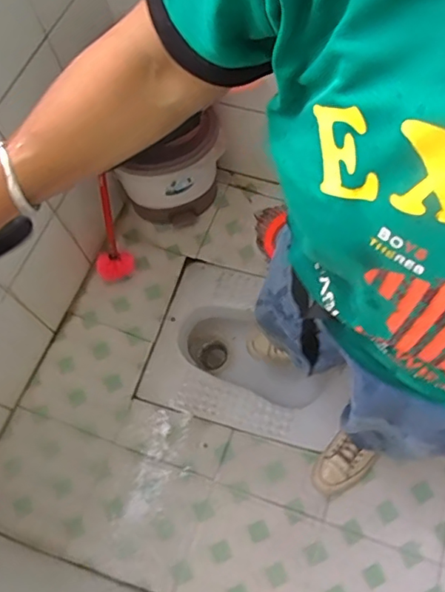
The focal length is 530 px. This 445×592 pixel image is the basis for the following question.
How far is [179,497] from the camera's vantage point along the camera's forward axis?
1147 mm

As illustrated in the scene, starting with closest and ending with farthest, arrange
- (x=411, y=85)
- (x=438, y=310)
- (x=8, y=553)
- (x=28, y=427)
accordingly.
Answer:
(x=411, y=85), (x=438, y=310), (x=8, y=553), (x=28, y=427)

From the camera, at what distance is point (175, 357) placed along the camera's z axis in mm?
1296

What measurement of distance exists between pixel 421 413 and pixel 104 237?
1.037 metres

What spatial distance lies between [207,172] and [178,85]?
37.60 inches

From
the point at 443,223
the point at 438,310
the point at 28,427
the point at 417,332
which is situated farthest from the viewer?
the point at 28,427

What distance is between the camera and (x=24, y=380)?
48.76 inches

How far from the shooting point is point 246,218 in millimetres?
1425

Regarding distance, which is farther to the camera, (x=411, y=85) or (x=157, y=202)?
(x=157, y=202)

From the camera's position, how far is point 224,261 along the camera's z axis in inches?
55.26

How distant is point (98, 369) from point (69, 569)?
0.411 metres

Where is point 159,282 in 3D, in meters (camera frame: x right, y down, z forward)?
(-0.158, -0.036, 1.360)

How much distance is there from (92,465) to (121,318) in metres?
0.344

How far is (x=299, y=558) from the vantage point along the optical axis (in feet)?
3.564

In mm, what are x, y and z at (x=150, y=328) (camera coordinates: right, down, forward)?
(-175, 78, 1319)

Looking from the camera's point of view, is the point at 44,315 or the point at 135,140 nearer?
the point at 135,140

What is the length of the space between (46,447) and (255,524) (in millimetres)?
483

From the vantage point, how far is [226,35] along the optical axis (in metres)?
0.260

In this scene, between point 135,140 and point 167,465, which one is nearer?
point 135,140

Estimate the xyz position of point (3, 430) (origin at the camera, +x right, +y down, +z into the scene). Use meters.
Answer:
(-0.477, 0.293, 1.209)

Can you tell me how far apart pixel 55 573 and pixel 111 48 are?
40.99 inches

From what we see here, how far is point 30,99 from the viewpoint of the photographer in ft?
3.145

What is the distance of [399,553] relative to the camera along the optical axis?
42.31 inches
